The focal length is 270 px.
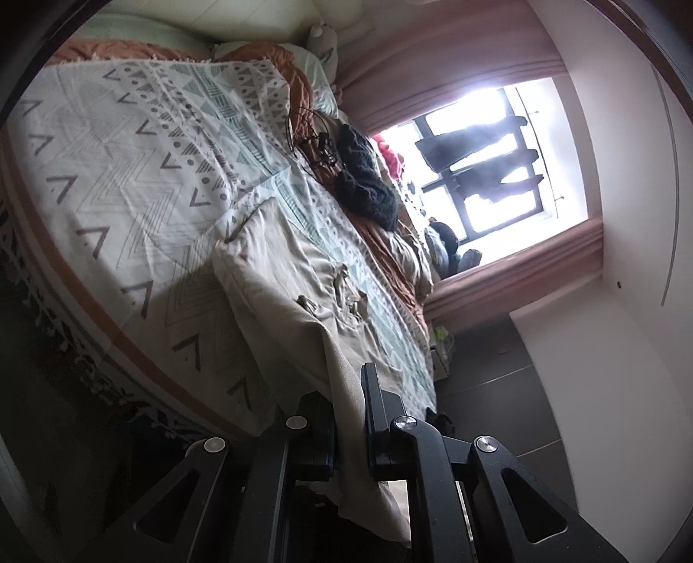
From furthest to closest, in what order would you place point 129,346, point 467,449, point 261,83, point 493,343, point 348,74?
1. point 493,343
2. point 348,74
3. point 261,83
4. point 129,346
5. point 467,449

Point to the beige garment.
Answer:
(277, 282)

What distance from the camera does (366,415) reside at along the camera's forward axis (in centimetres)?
8.8

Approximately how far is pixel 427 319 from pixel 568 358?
1303 millimetres

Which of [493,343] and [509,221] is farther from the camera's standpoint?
[509,221]

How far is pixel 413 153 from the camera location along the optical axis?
2240 mm

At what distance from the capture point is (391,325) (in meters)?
1.025

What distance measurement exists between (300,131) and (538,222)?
2.842 m

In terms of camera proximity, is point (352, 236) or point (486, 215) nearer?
point (352, 236)

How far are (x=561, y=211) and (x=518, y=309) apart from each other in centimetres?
120.7

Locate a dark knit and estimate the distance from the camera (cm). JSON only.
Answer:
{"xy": [368, 182], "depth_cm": 114.1}

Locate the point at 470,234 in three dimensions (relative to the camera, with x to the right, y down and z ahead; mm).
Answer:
(1395, -773, 2767)

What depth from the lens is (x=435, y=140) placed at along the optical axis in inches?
69.49

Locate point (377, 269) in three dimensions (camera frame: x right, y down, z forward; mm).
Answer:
(118, -133, 1089)

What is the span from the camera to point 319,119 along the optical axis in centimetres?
96.7

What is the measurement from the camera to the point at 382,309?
99.9 centimetres

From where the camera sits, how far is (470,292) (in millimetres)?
1986

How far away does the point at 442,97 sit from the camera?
48.52 inches

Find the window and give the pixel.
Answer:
(490,160)

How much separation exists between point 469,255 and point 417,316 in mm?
1080

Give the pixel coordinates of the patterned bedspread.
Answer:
(130, 165)
